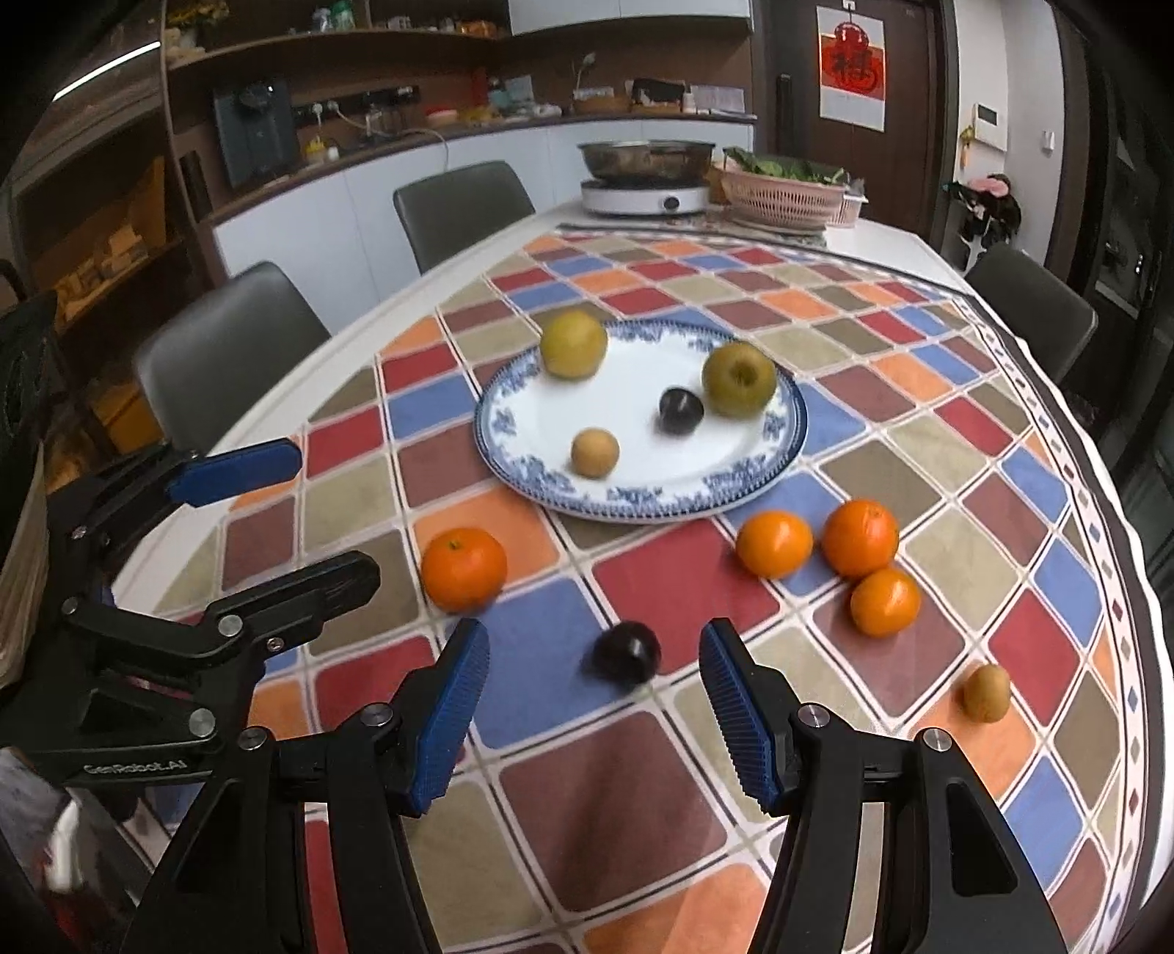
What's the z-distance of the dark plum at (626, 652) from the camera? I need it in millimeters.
Its depth is about 165 mm.
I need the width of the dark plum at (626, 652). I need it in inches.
The dark plum at (626, 652): about 1.0 in.
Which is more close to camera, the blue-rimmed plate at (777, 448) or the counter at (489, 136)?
Pretty sure it's the blue-rimmed plate.
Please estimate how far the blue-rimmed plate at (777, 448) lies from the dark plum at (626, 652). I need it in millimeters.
Looks like 152 mm.
